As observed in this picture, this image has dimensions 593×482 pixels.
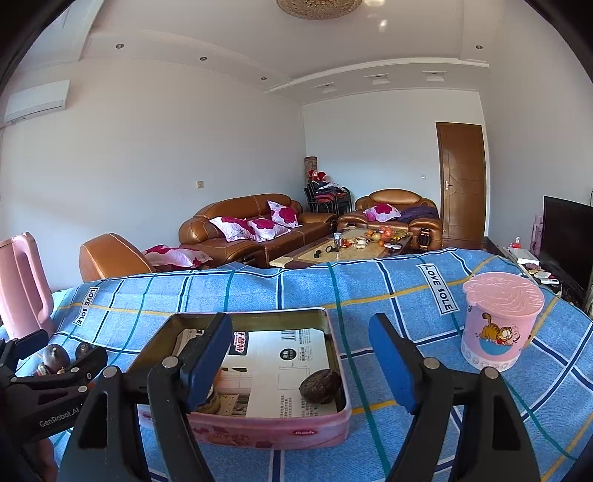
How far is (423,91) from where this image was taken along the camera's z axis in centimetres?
286.8

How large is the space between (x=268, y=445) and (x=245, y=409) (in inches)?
1.92

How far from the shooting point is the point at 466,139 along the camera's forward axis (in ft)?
9.132

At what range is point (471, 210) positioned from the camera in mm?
3133

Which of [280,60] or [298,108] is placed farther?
[298,108]

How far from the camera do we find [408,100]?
3.081m

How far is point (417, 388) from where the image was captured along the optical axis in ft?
0.207

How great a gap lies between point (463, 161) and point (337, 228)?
2645 millimetres

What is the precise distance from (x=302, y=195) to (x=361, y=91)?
2428 mm

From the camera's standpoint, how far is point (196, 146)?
7.850 feet

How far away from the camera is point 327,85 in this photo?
3168 millimetres

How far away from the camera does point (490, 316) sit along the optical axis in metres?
0.152

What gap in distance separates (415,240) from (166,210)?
3.080 m

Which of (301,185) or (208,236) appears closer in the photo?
(208,236)

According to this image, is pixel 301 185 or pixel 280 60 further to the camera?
pixel 301 185

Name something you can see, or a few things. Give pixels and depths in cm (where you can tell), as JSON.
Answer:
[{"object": "pink lidded cup", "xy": [500, 323]}, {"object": "dark fruit", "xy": [321, 386], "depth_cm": 16.3}]

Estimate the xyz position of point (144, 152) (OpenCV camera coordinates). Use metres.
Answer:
(-1.664, -1.107, 1.847)

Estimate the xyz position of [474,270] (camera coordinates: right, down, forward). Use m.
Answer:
(0.292, 0.024, 0.295)
